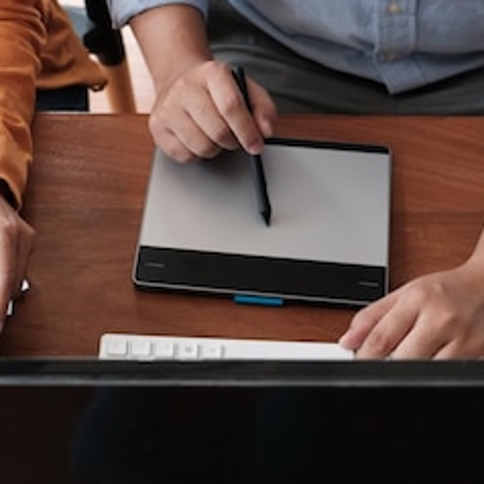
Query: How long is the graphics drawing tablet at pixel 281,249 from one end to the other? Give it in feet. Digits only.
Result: 0.7
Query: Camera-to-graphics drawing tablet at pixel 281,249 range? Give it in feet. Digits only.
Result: 4.8
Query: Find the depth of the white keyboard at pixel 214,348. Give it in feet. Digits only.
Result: 4.6
